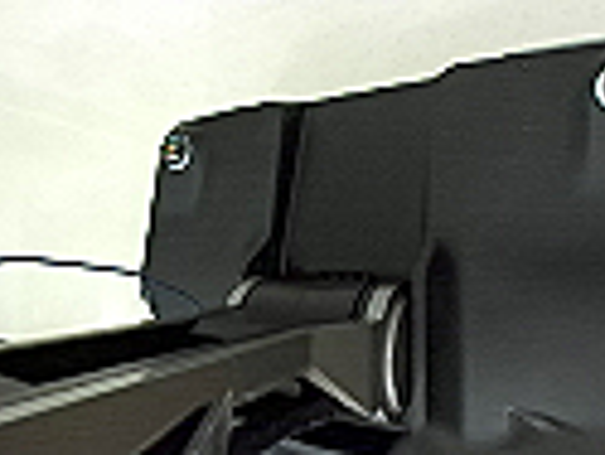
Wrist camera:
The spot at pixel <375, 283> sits 16 inches from the camera.
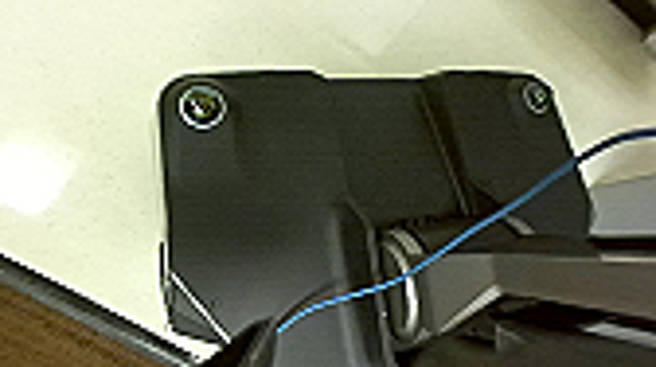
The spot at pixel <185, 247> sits 16 inches from the camera.
